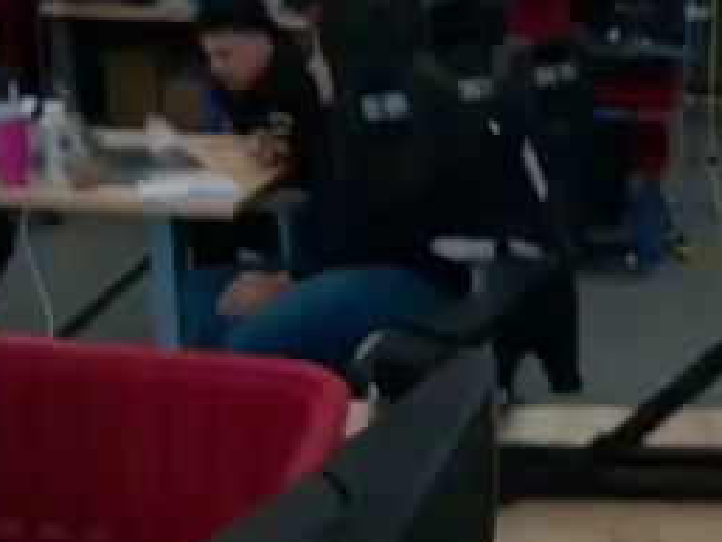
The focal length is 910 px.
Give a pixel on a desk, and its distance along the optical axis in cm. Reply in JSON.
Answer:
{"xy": [150, 164], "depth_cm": 229.0}

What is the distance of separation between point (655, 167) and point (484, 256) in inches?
130.62

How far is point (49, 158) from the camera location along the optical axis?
2.214 metres

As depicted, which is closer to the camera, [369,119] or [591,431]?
[369,119]

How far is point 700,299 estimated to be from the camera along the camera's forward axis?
3.490 meters

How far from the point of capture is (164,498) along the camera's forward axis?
0.686m

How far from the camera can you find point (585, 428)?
93.9cm

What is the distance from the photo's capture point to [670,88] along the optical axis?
12.961 feet

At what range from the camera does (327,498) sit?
0.071m

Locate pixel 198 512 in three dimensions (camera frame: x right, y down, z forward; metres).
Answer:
(-0.110, 0.170, 0.683)

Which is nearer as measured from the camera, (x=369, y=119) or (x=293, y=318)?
(x=369, y=119)

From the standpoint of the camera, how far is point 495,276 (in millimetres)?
926

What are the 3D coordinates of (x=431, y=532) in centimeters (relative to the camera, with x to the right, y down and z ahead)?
(0.6, 2.0, 7.1)

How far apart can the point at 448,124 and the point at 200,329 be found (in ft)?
5.374

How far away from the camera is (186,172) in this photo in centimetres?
223.2

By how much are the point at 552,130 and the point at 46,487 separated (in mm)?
462

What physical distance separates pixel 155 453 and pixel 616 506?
41.3cm
